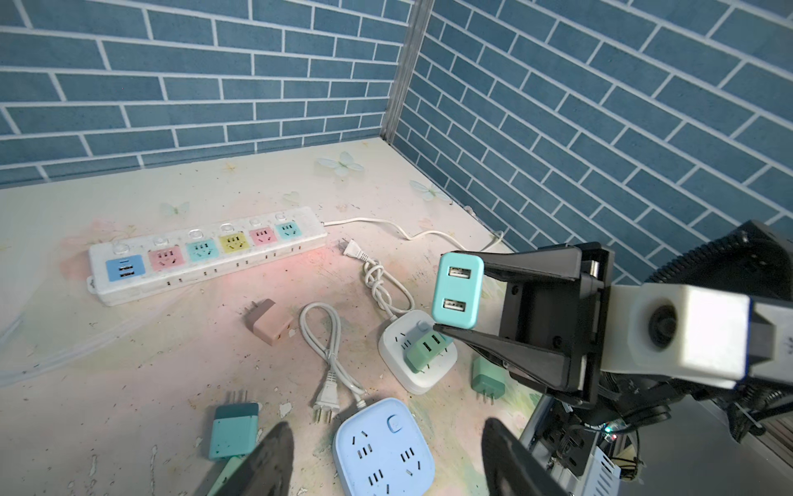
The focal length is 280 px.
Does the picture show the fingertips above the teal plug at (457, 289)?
No
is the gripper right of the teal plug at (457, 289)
No
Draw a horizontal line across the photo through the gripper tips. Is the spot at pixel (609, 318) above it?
Yes
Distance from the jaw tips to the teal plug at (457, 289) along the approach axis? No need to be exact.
8 centimetres
